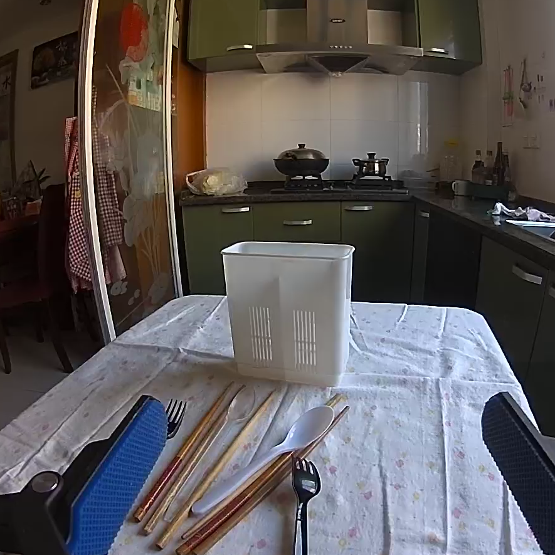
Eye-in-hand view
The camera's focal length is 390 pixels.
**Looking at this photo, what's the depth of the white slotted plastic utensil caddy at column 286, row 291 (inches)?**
Depth: 16.4 inches.

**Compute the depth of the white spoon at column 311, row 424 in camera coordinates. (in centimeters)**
36.0 centimeters from the camera.

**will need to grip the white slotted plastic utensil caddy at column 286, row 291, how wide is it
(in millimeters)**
It measures about 140 millimeters.

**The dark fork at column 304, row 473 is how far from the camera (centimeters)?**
30.2 centimeters.

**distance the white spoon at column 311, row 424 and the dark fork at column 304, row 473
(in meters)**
0.063 meters

